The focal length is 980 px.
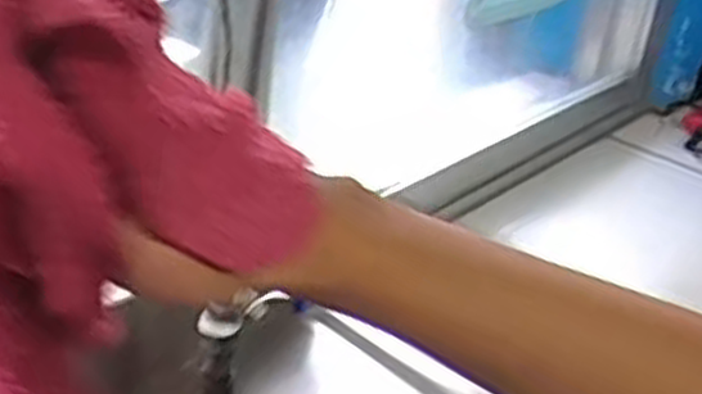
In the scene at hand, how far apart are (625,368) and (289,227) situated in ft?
0.440

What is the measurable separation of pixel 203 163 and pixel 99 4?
6.9 cm

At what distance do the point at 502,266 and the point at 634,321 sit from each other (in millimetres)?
51

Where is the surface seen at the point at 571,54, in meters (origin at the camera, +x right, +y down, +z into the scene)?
(0.306, -0.206, 1.466)

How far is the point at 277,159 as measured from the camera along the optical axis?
334mm

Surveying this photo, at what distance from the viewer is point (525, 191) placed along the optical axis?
1.214m

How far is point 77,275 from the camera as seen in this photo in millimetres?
245

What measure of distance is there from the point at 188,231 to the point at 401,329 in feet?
0.337

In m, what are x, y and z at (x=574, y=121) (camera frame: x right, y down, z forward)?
(0.257, -0.093, 1.227)

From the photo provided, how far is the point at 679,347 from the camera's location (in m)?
0.380

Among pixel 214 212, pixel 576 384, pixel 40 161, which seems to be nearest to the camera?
pixel 40 161

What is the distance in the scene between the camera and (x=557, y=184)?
1.225 metres

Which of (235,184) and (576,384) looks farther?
(576,384)

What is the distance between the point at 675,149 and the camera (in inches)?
51.08

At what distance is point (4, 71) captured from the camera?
24.3cm

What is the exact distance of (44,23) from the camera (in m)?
0.244

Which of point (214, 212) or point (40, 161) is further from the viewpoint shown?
point (214, 212)

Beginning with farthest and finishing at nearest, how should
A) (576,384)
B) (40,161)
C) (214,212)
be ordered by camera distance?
1. (576,384)
2. (214,212)
3. (40,161)

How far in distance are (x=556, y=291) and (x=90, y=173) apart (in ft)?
0.594

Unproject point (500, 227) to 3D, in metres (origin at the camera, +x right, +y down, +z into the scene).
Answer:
(0.172, 0.034, 1.231)

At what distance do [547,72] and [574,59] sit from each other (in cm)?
4.1

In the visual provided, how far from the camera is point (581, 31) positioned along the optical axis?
142.5 cm
